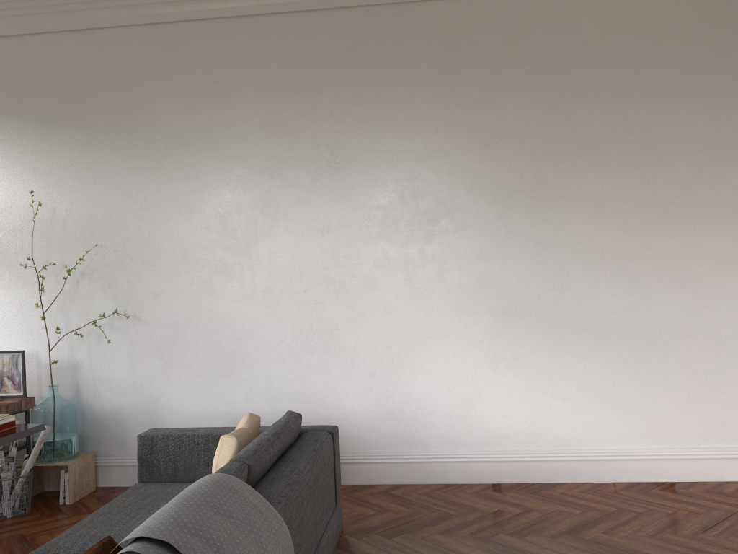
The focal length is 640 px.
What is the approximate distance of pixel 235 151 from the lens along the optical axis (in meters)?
5.00

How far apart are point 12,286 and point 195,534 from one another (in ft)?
13.4

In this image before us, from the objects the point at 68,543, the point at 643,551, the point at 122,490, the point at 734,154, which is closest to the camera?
the point at 68,543

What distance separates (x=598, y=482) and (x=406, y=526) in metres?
1.64

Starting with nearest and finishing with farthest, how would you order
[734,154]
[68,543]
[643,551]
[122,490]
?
1. [68,543]
2. [643,551]
3. [734,154]
4. [122,490]

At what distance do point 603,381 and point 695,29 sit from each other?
8.72ft

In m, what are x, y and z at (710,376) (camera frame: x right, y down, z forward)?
(2.49, 0.62, 4.65)

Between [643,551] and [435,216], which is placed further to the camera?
[435,216]

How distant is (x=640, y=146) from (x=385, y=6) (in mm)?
2182

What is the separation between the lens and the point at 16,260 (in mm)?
5187

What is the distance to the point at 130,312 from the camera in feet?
16.7

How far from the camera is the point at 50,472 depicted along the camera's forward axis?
5.04m

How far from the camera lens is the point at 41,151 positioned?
5.16 meters

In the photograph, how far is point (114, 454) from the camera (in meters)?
5.11

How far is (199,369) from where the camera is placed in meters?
5.03

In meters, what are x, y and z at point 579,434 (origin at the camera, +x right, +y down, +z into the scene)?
(1.56, 1.07, 4.75)

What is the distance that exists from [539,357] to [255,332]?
218 centimetres

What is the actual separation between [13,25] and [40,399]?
302 centimetres

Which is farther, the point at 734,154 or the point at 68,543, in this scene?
the point at 734,154

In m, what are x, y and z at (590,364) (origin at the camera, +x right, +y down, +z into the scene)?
(1.64, 0.55, 4.74)

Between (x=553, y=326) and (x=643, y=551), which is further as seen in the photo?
(x=553, y=326)

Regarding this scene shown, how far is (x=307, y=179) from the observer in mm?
4946

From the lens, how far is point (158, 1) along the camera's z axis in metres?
5.03
